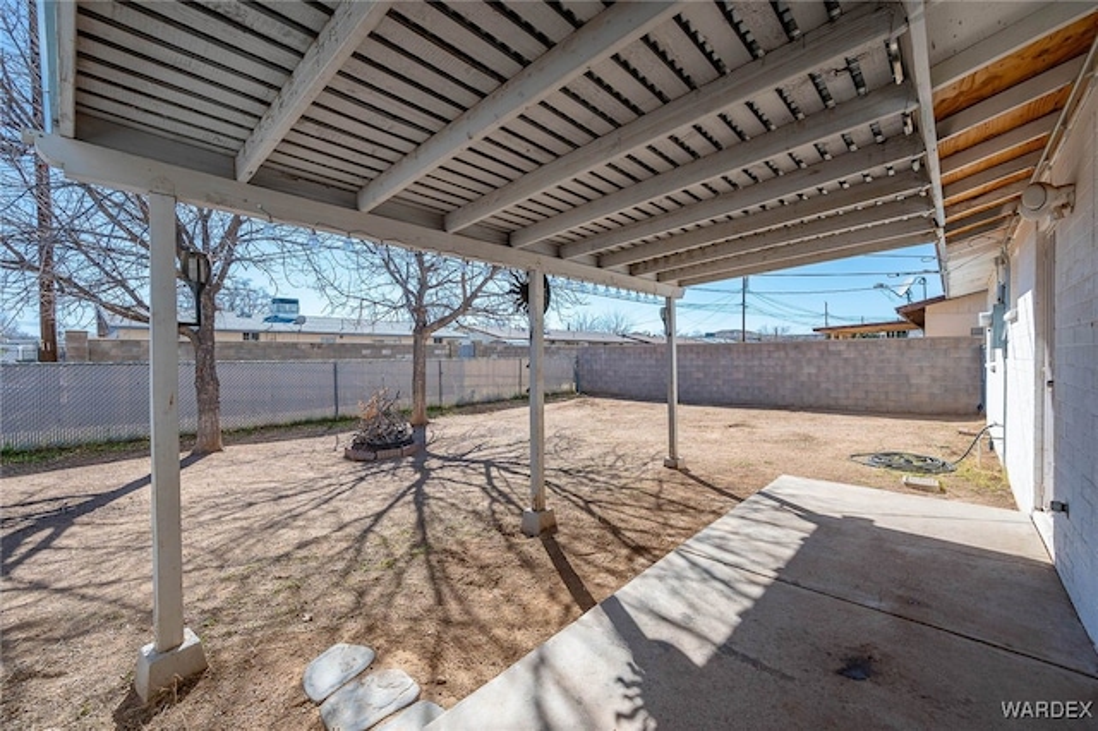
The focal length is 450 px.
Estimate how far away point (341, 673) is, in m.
2.090
